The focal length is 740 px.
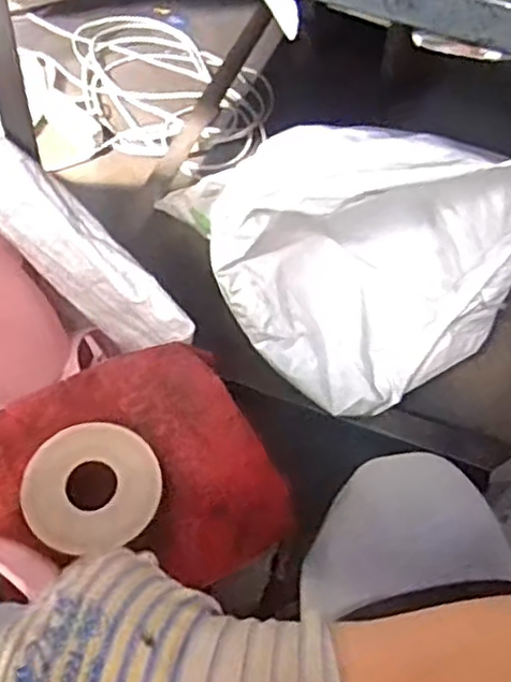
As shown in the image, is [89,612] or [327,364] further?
[327,364]

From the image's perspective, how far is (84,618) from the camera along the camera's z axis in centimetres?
27.9

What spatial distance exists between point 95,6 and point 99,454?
130.0 cm

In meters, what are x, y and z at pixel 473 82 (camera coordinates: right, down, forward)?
(0.389, -0.463, 1.318)

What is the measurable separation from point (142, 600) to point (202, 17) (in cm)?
144.3

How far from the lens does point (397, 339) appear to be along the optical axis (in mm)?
1000

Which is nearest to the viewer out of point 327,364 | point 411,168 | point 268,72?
point 411,168

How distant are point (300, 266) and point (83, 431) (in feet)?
1.56

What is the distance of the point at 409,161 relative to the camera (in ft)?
2.66

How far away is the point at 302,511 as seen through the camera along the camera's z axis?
86.1 centimetres

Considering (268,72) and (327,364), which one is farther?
(268,72)

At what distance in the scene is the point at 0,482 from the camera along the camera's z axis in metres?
0.56

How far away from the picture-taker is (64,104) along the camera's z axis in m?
1.34

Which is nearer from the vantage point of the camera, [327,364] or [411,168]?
[411,168]

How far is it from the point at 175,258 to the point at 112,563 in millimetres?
876

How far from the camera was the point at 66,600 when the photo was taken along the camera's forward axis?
0.28m

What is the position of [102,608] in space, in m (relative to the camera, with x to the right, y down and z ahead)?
(-0.059, 0.101, 0.282)

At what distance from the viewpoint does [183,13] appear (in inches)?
59.46

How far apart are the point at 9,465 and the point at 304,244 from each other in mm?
527

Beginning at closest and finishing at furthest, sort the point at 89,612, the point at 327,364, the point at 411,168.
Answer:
the point at 89,612
the point at 411,168
the point at 327,364

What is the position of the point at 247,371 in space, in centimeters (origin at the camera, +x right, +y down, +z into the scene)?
(-1.4, 4.7, 117.6)

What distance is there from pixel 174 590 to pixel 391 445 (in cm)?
65.6

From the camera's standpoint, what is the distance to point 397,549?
49.8 centimetres
